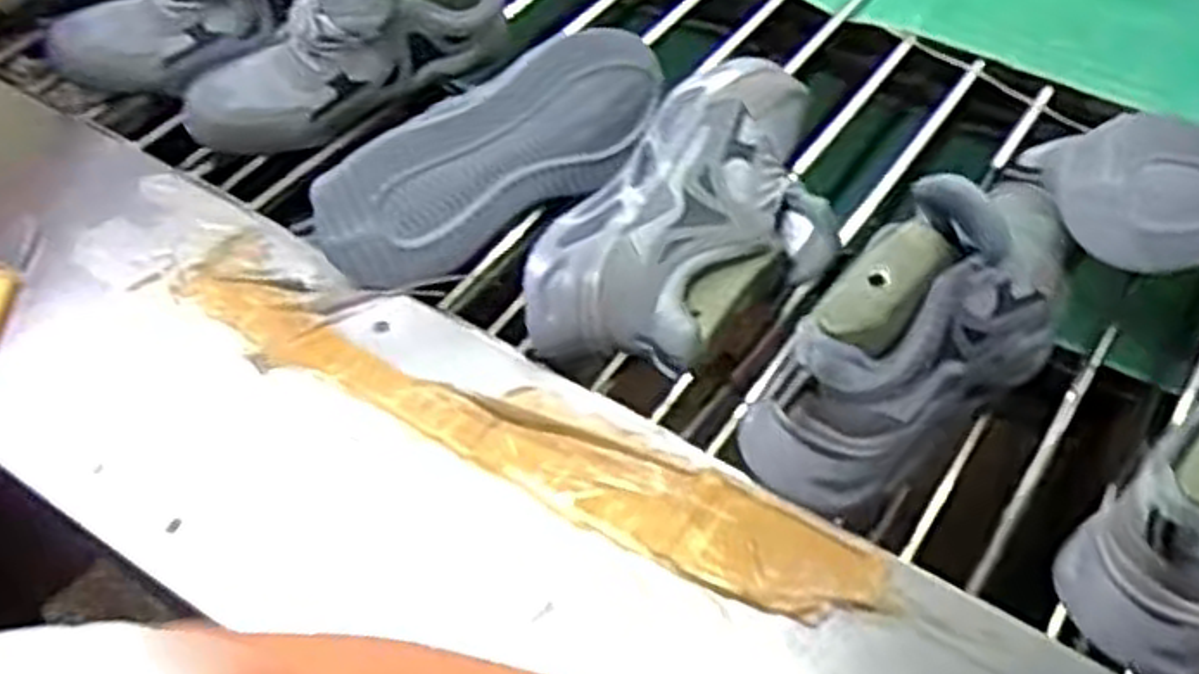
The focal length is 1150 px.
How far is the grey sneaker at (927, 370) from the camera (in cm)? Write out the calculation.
Edges: (1041, 185), (781, 498)
Real size parallel to the image plane: about 26.8 cm
Apparent size = sqrt((1041 - 781)^2 + (498 - 185)^2) = 407 px
Distance from the camera = focal length * real size / apparent size = 1150 * 26.8 / 407 = 75.7 cm
